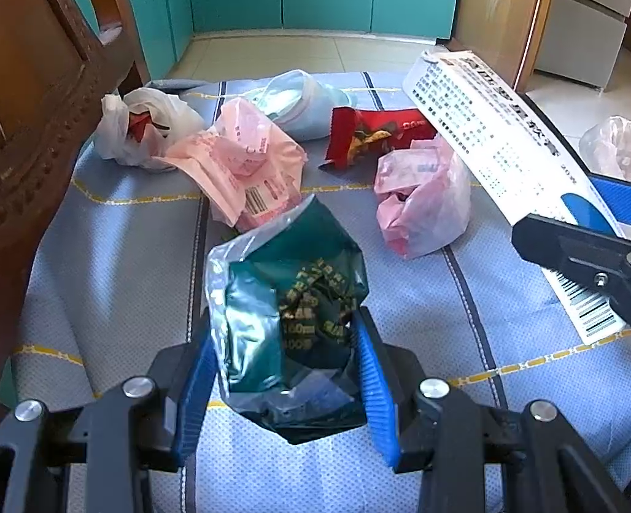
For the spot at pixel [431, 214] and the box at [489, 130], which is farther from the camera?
the spot at pixel [431, 214]
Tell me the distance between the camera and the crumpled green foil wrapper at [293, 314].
9.7 cm
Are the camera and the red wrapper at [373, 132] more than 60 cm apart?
nope
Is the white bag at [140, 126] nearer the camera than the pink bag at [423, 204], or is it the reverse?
the pink bag
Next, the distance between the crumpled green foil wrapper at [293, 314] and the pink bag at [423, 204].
14.6 cm
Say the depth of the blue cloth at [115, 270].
22.8 cm
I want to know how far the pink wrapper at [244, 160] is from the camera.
22.4 cm
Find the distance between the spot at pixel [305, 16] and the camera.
149.4 cm
